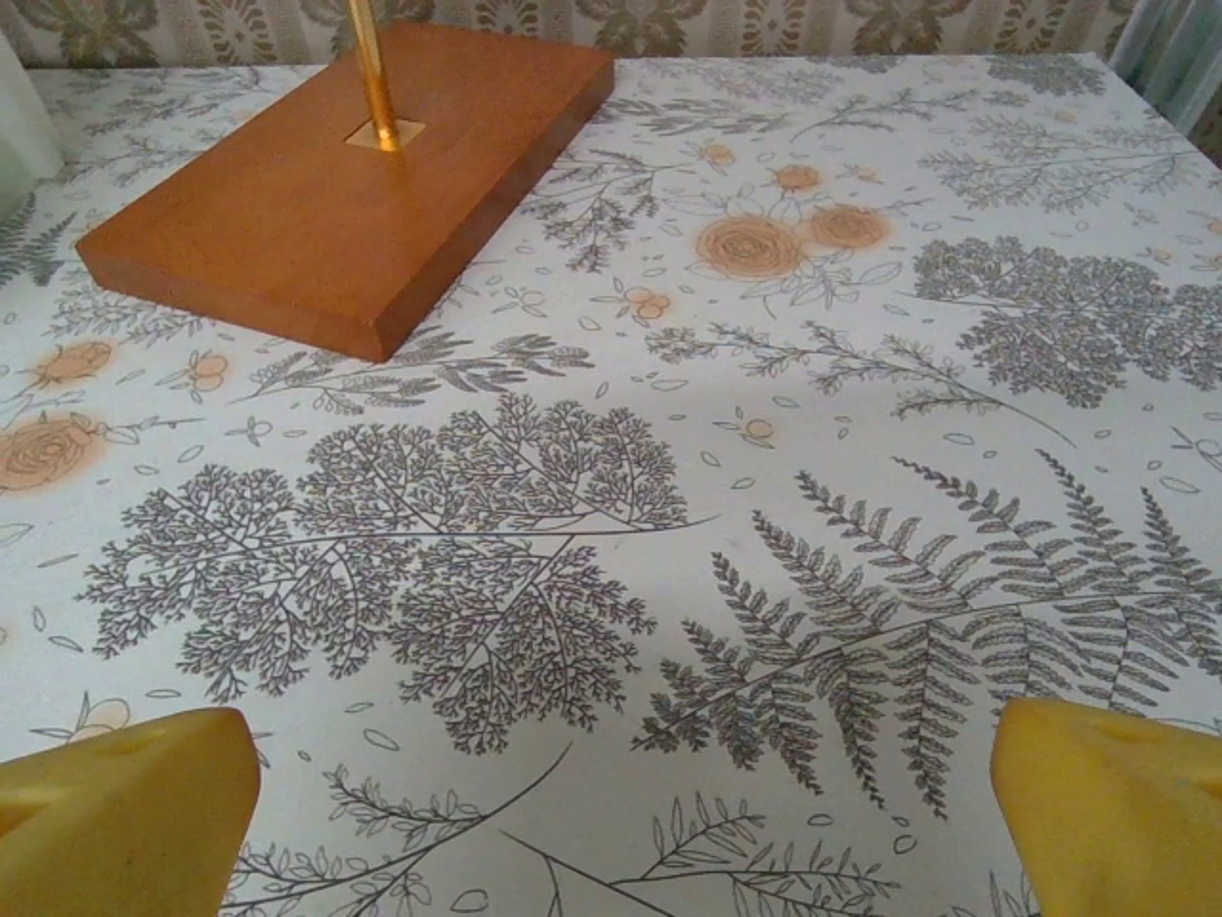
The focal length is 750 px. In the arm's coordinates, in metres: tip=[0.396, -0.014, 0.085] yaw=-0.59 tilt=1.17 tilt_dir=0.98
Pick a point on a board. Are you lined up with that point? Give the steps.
Board: at (354, 182)
Going straight down, the gripper lands at: (625, 880)
Gap right in the image ~ -0.098 m
Gap up in the image ~ 0.228 m
Image right, in the arm's axes = (cos(yaw), sin(yaw)) = (cos(-0.59), sin(-0.59)) = (0.831, -0.556)
Image up, in the arm's axes = (-sin(yaw), cos(yaw)) = (0.556, 0.831)
Move = gap right * image right + gap up * image up = -0.098 * (0.831, -0.556) + 0.228 * (0.556, 0.831) = (0.045, 0.244) m
New position = tip + move = (0.396, -0.014) + (0.045, 0.244) = (0.441, 0.230) m
Length of the move = sqrt(0.045**2 + 0.244**2) = 0.248 m
Lined up (within 0.02 m)? 0.248 >= 0.02, so no
